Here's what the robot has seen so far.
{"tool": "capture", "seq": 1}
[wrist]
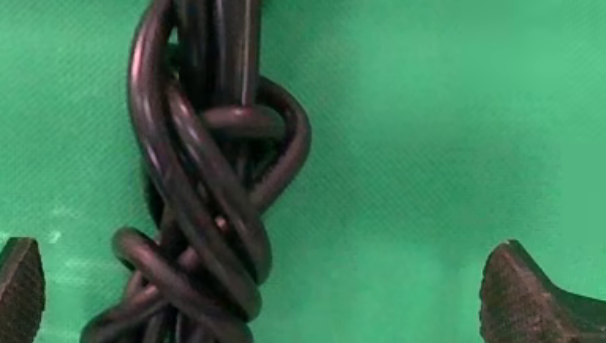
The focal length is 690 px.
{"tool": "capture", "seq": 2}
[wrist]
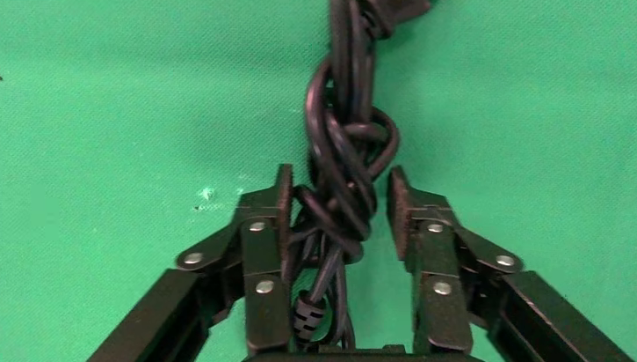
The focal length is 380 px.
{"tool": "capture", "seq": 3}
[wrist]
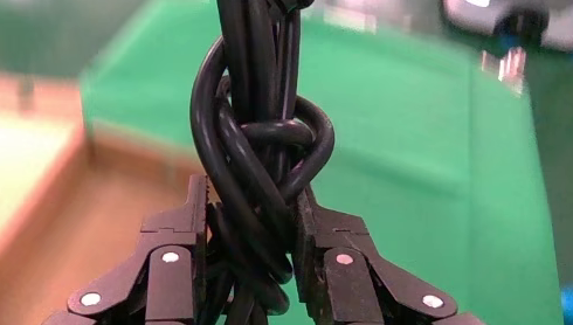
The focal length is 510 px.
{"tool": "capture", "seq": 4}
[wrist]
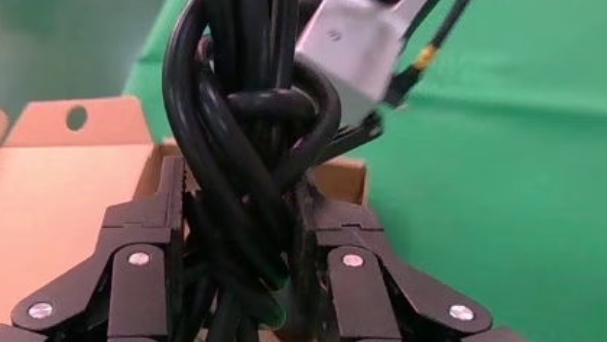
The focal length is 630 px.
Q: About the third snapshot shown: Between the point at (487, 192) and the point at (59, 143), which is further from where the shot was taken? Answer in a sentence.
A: The point at (487, 192) is further.
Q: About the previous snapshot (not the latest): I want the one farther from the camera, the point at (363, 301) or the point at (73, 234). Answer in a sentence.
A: The farther one is the point at (73, 234).
